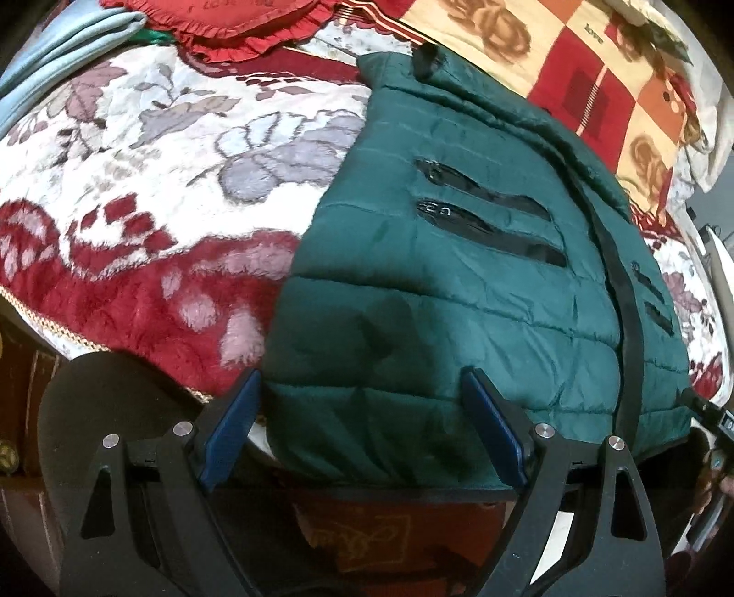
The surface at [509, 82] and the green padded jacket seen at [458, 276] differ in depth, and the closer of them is the green padded jacket seen at [458, 276].
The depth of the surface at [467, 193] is 15.9 cm.
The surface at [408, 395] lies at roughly 10.9 cm from the camera.
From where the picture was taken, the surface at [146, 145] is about 17.8 cm away.
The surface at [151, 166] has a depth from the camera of 16.4 cm.
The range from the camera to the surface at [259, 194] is 15.8 cm.
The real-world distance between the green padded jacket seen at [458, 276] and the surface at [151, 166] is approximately 24.2 cm.
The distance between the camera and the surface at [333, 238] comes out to 12.6 cm.
